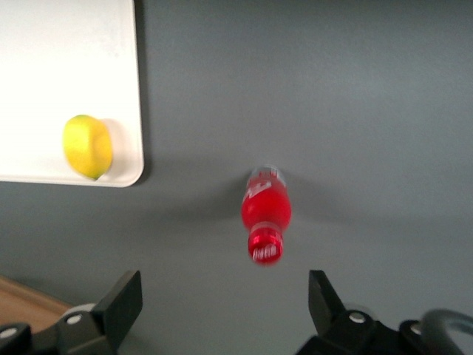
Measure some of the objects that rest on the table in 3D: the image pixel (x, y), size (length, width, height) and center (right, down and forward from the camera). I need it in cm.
1. red bottle: [266, 206]; [4.5, 4.2, 17.1]; [3.1, 2.2, 29.5] cm

